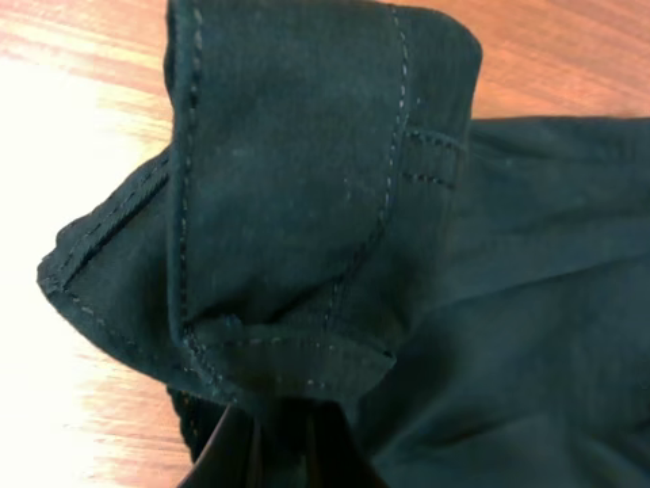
which farther the surface at (x=409, y=376) or the surface at (x=603, y=438): The surface at (x=603, y=438)
which farther the surface at (x=463, y=450) or the surface at (x=245, y=434): The surface at (x=463, y=450)
which farther the surface at (x=111, y=121) or the surface at (x=588, y=136): The surface at (x=588, y=136)
the surface at (x=463, y=450) to the surface at (x=526, y=332) dist: 9.0 cm
depth of the surface at (x=526, y=332): 31.4 cm
d(the surface at (x=588, y=136), the surface at (x=603, y=438)): 21.6 cm
the surface at (x=111, y=121) → the surface at (x=245, y=434) length: 23.3 cm
